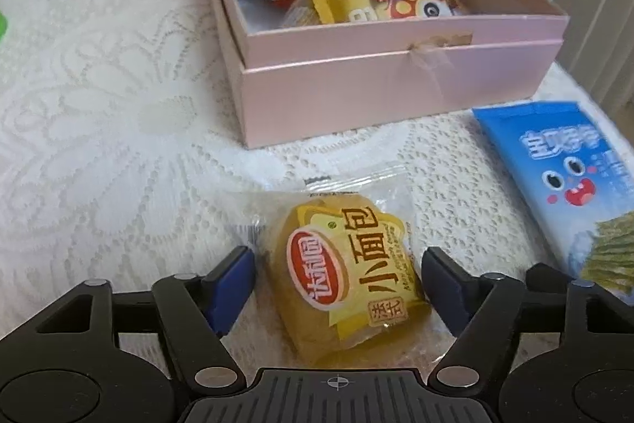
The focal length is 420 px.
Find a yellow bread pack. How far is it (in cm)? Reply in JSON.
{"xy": [342, 277], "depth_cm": 12.4}
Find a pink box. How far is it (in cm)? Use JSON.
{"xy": [303, 82], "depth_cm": 18.4}
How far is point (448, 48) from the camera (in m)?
0.20
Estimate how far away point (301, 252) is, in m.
0.13
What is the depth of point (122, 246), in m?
0.16
